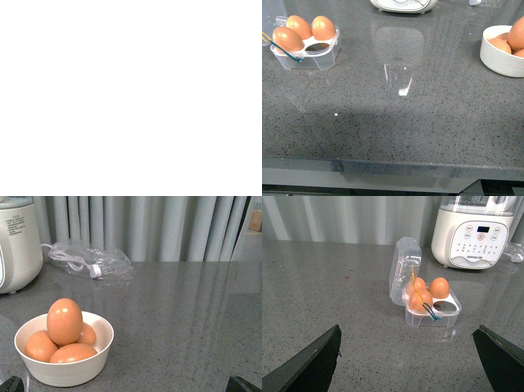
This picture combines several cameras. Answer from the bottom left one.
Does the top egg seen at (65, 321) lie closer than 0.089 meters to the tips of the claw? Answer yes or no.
no
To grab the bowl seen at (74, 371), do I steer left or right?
Left, as far as I can tell.
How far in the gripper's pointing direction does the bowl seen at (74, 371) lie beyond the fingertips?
Estimated 12.9 centimeters.
